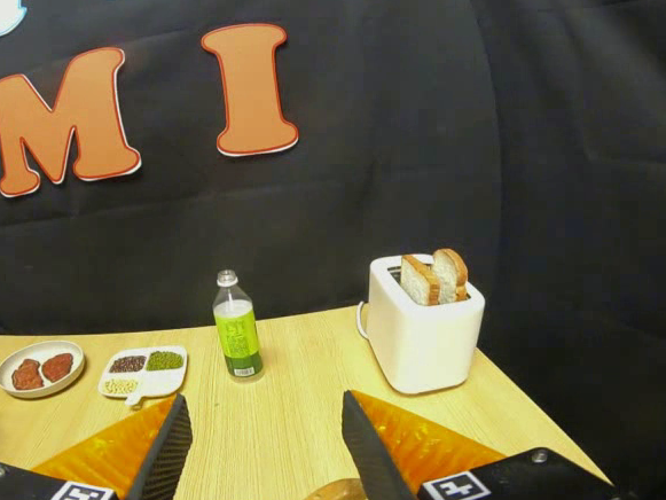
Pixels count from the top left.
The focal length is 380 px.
> From where the camera sits, does point x=530, y=239 lie nearer than point x=272, y=77? (Y/N)
N.
> the depth at point x=515, y=47? [cm]
62.0 cm.
> what depth is point x=225, y=351 at
[cm]
53.7 cm.
> how far away is point x=326, y=318 from the camera in this shot
[cm]
74.9 cm.
